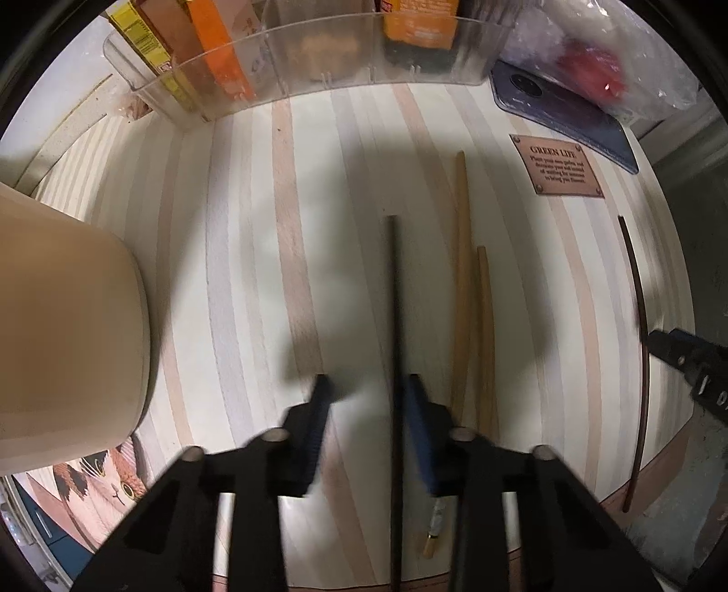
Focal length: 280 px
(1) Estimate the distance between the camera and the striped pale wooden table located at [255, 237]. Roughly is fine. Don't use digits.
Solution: one hundred thirty-six millimetres
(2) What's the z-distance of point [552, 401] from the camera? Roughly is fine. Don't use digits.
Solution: one hundred twenty-five millimetres
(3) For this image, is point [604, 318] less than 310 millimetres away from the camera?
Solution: yes
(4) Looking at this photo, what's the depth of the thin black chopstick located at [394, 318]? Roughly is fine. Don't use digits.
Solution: one hundred thirty-one millimetres
